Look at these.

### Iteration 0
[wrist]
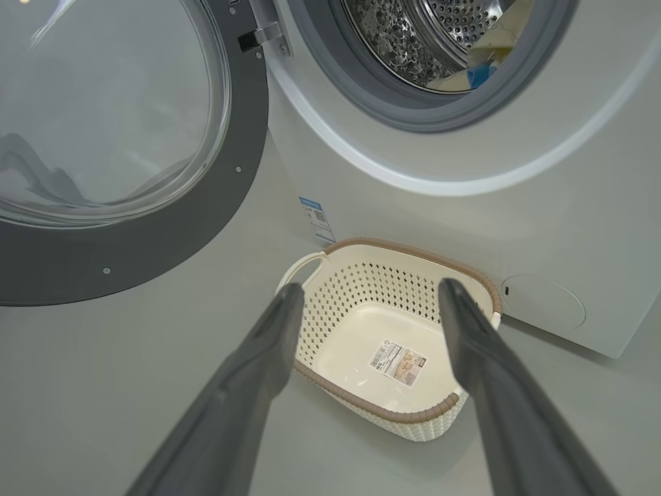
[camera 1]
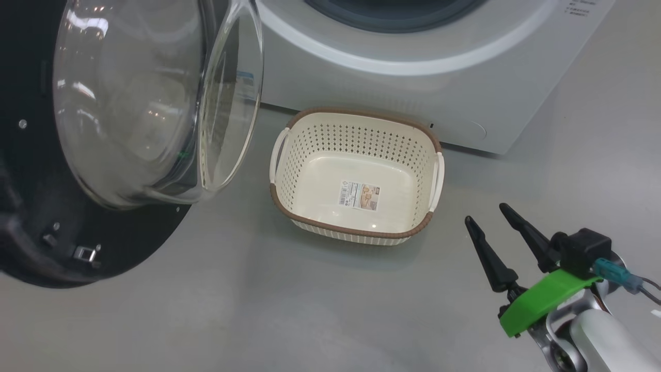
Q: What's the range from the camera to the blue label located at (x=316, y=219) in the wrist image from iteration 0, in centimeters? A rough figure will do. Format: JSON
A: {"result_cm": 69}

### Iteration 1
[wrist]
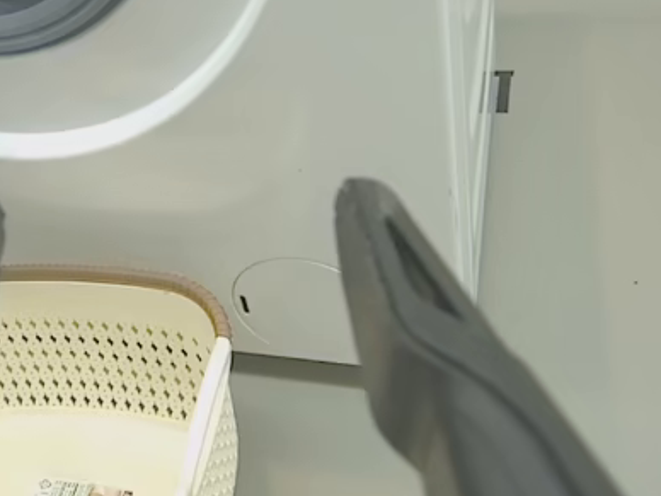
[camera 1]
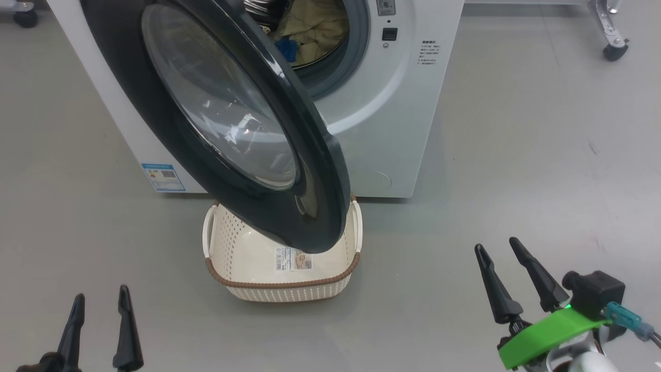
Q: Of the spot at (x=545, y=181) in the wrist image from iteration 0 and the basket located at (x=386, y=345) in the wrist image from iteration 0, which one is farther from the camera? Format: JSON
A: {"result": "basket located at (x=386, y=345) in the wrist image from iteration 0"}
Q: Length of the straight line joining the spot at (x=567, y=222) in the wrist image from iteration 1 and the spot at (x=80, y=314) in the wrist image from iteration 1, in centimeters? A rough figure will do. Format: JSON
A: {"result_cm": 42}
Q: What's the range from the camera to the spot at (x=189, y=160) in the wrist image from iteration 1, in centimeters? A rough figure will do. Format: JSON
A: {"result_cm": 54}
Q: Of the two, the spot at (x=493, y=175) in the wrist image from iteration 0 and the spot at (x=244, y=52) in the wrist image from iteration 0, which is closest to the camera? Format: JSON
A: {"result": "spot at (x=493, y=175) in the wrist image from iteration 0"}
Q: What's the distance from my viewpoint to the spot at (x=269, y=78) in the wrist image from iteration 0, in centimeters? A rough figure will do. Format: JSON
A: {"result_cm": 49}
